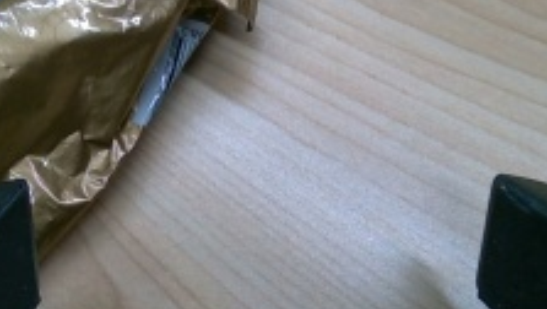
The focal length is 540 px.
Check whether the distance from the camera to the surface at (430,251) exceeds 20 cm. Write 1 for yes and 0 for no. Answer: 0
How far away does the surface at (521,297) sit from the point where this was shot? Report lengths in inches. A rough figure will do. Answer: 3 in
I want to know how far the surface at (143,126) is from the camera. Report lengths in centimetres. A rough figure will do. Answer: 12 cm
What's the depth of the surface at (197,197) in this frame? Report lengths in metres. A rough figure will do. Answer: 0.12 m
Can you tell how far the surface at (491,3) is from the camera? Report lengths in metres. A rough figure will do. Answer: 0.15 m
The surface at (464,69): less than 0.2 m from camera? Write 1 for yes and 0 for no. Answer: 1
